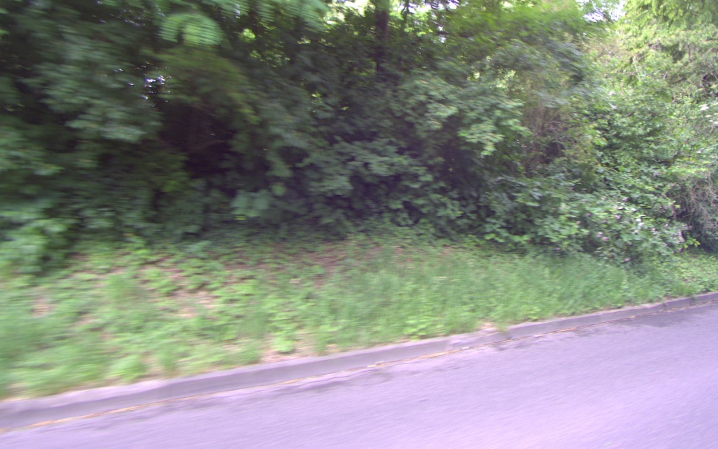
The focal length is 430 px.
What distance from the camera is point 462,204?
9.17m

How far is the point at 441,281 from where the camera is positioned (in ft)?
20.5

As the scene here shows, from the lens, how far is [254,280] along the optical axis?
5477 mm

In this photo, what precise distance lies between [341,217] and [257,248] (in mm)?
1464

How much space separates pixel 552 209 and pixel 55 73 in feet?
26.1

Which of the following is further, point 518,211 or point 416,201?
point 518,211

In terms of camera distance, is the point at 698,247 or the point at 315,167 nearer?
the point at 315,167

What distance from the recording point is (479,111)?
660 cm

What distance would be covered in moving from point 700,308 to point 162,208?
8.88m

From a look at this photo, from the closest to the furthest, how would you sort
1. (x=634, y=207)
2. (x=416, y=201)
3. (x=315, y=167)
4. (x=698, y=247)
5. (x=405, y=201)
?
(x=315, y=167) → (x=416, y=201) → (x=405, y=201) → (x=634, y=207) → (x=698, y=247)

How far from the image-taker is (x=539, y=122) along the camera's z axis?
33.3 feet

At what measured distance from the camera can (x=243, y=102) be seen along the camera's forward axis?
4959 millimetres

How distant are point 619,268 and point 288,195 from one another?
6.35 meters

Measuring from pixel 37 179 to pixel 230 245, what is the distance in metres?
2.33

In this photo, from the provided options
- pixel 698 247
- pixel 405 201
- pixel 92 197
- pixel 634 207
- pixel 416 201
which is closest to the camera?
pixel 92 197

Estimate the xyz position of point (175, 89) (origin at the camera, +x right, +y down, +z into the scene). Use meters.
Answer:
(-2.47, -1.75, 5.94)

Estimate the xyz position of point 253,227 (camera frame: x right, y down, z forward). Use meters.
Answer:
(-1.58, 0.04, 6.58)

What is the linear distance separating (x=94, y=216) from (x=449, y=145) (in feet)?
18.3

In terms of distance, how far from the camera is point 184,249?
5.80 metres

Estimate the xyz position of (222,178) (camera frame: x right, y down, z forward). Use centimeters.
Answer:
(-218, -71, 703)

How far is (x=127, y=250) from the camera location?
545cm

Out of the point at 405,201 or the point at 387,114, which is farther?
the point at 405,201

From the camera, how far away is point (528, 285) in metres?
6.60
